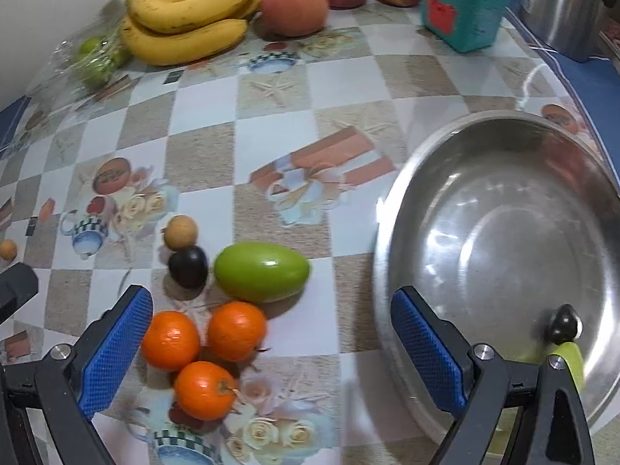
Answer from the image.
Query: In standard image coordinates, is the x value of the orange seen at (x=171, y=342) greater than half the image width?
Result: no
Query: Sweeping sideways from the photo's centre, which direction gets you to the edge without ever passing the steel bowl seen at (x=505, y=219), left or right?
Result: left
